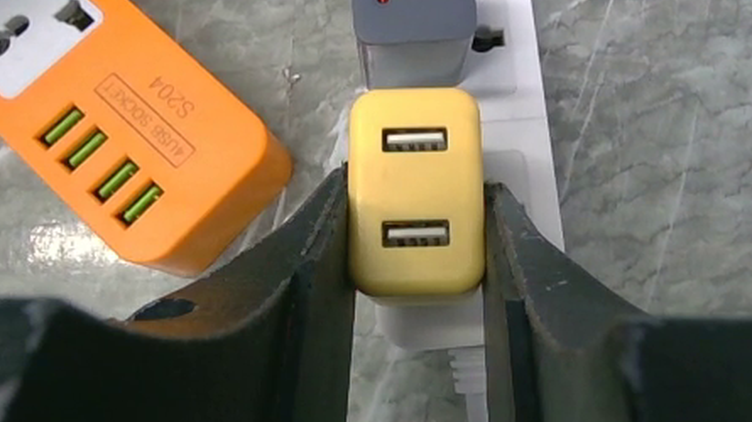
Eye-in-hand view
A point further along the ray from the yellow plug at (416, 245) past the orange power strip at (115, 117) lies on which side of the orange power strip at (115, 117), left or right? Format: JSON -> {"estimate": "left"}
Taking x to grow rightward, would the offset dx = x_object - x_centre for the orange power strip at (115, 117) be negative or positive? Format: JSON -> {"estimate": "negative"}
